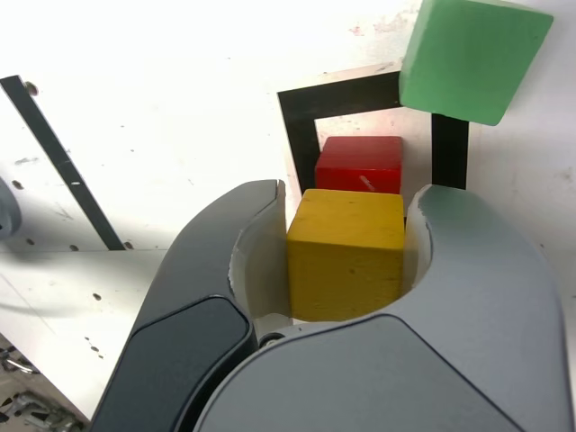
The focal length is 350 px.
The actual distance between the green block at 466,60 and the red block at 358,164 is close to 6.1 centimeters.
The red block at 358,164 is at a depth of 16.9 centimeters.
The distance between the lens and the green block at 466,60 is 12.9 centimeters.
